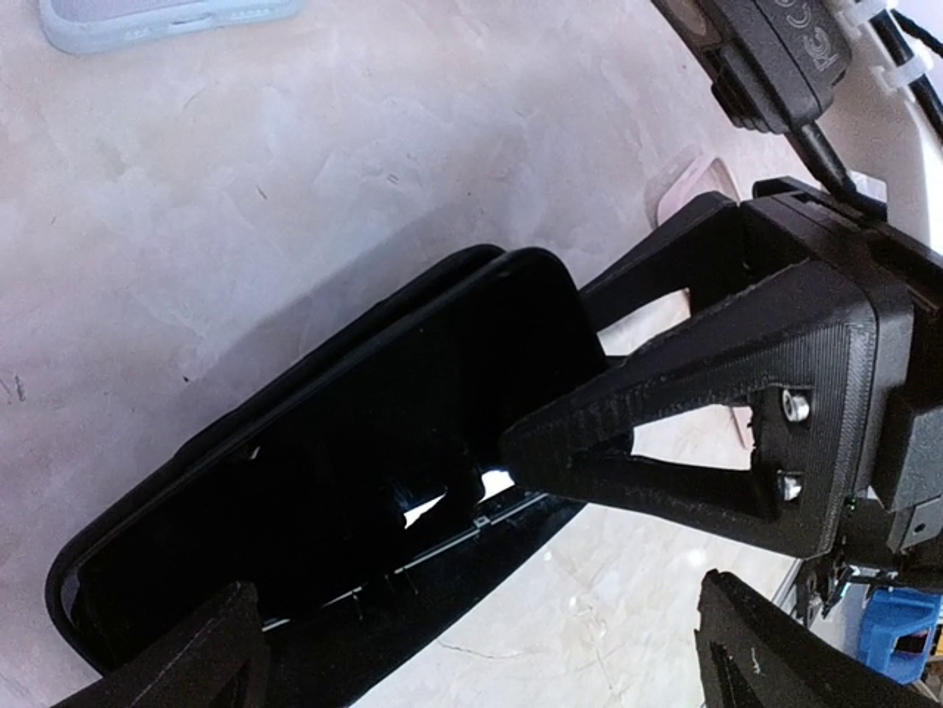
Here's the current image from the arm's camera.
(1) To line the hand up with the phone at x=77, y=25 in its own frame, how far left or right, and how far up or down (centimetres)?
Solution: left by 9.0 cm and up by 12.0 cm
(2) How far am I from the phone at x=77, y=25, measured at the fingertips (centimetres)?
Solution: 15.5 cm
